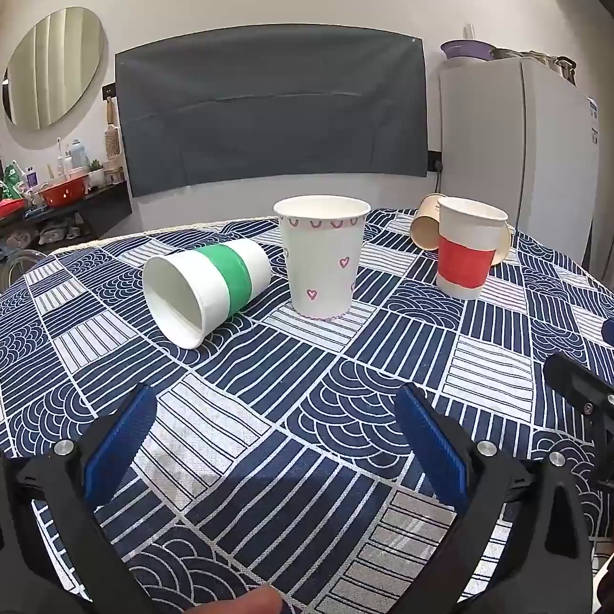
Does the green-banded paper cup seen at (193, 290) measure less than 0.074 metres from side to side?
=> Yes
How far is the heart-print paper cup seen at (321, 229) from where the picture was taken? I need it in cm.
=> 19.4 centimetres
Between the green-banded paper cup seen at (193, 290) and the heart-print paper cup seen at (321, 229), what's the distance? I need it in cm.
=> 9.4 centimetres
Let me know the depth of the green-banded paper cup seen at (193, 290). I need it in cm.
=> 18.3 centimetres
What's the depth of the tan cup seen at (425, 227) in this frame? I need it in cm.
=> 35.0 centimetres
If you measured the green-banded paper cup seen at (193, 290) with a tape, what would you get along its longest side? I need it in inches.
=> 4.1 inches
